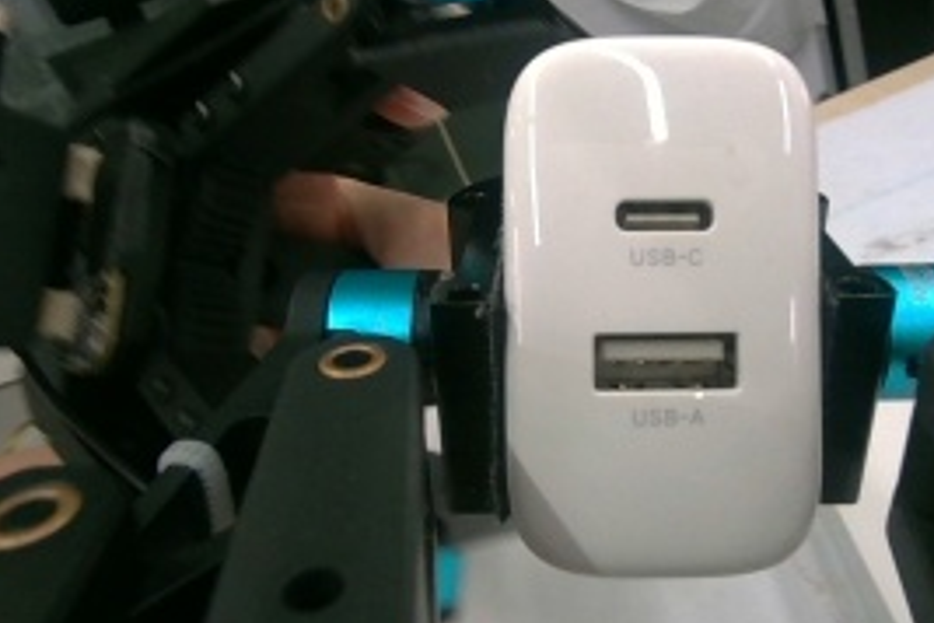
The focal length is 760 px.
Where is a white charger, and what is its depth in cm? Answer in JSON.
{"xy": [662, 299], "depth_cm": 8.5}
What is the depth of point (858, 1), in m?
1.82
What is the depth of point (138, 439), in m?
0.14
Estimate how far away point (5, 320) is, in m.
0.14
